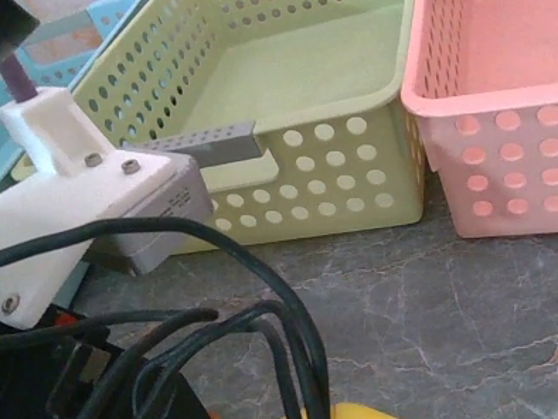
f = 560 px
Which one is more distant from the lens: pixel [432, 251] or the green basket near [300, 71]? the green basket near [300, 71]
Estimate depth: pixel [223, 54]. 20.3 inches
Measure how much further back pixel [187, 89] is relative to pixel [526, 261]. 8.9 inches
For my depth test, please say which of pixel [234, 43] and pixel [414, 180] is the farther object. pixel [234, 43]
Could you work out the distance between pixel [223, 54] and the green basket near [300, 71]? 4.2 inches
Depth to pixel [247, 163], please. 10.2 inches
